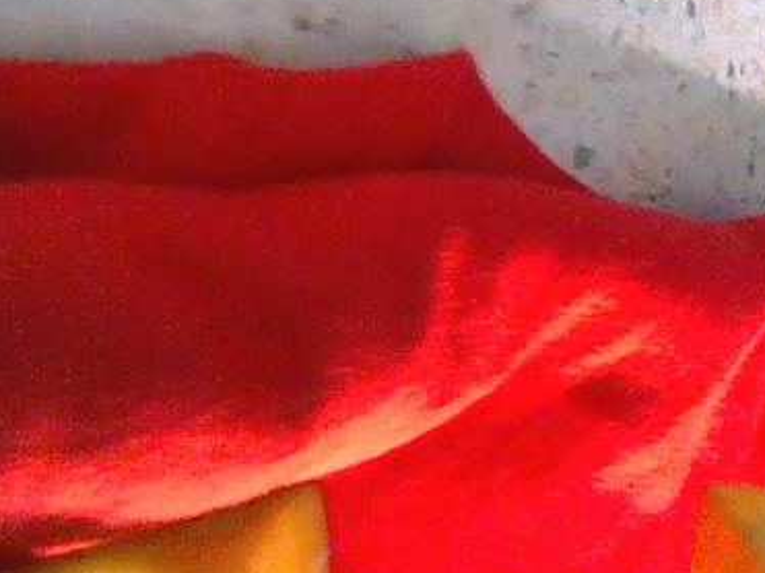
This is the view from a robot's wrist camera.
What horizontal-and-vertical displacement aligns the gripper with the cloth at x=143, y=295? 2.9 centimeters to the left, 3.9 centimeters up
